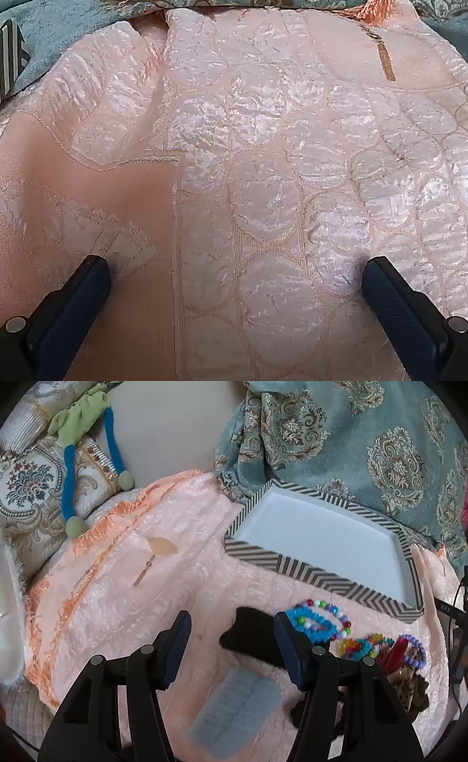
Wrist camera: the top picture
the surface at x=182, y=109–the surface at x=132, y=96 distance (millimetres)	36
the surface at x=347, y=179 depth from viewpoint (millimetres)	126
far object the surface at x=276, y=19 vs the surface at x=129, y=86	surface at x=276, y=19
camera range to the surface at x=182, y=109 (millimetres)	125
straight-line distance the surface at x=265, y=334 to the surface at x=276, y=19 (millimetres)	194
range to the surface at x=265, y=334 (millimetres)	94
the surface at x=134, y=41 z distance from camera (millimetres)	150
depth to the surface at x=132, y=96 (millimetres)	141
